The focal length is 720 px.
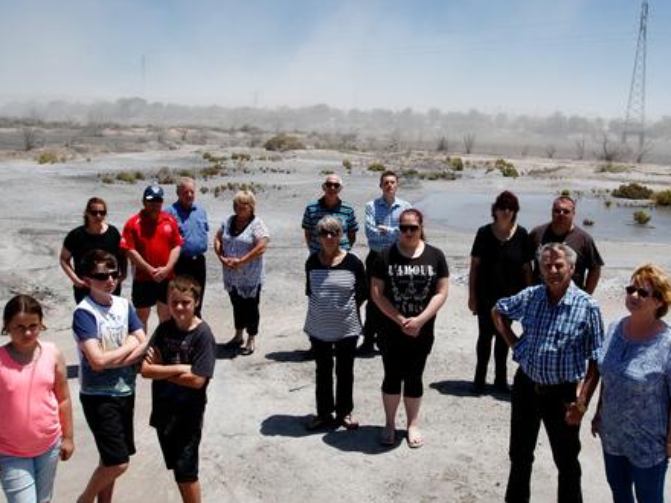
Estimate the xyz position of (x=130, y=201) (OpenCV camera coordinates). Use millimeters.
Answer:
(-5969, -1446, 20618)

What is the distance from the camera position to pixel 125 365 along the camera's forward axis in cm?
354

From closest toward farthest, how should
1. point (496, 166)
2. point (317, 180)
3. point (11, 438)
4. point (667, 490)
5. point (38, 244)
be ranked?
point (11, 438), point (667, 490), point (38, 244), point (317, 180), point (496, 166)

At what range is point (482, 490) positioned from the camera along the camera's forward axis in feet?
15.5

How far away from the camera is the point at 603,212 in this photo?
75.5 ft

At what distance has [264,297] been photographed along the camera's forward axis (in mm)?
9771

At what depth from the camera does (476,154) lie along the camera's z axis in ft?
208

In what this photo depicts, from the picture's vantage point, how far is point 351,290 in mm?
5198

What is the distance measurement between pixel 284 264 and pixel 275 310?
2867mm

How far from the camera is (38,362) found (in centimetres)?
321

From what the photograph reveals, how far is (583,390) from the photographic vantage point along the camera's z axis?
3812 millimetres

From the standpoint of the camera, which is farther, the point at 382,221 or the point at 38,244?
the point at 38,244

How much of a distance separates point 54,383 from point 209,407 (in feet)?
8.83

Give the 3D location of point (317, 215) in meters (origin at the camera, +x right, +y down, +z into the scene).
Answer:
(-0.17, -0.33, 6.77)

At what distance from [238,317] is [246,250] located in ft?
2.46

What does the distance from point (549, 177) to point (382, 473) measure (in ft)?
112

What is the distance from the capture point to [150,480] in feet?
15.0

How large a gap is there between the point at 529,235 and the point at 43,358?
13.2 feet

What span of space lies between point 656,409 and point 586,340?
0.47m

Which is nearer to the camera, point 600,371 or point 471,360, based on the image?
point 600,371

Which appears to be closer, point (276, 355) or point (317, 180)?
point (276, 355)

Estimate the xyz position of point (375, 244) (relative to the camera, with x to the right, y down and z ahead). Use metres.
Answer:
(0.39, -0.06, 7.07)

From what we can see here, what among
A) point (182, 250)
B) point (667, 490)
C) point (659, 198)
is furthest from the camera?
point (659, 198)
